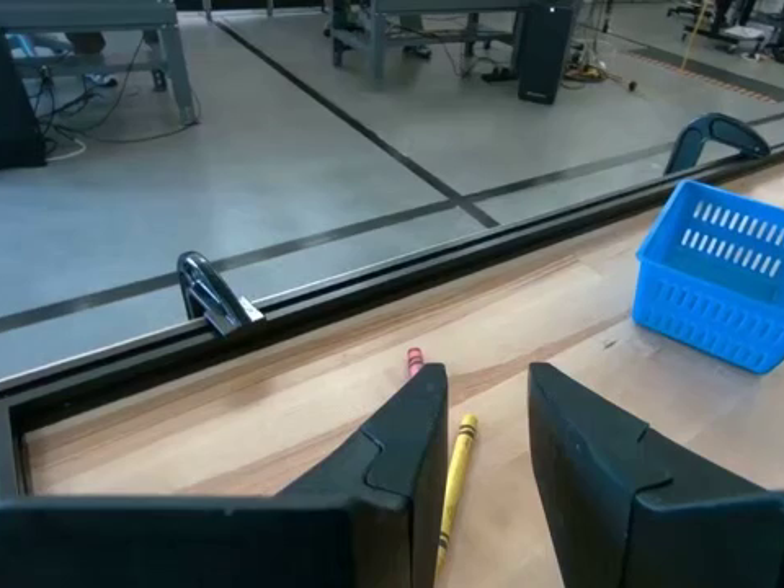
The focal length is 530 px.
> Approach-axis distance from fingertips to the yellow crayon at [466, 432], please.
0.140 metres
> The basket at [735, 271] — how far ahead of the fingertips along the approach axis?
0.320 metres
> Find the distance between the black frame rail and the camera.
0.252 metres
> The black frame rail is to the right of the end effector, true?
no
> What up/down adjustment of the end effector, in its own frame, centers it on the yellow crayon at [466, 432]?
0.105 metres down
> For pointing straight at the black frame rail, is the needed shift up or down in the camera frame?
down
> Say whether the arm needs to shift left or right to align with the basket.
right
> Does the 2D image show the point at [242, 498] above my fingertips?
no
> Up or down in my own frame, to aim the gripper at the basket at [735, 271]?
down
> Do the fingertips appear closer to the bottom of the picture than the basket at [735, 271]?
yes
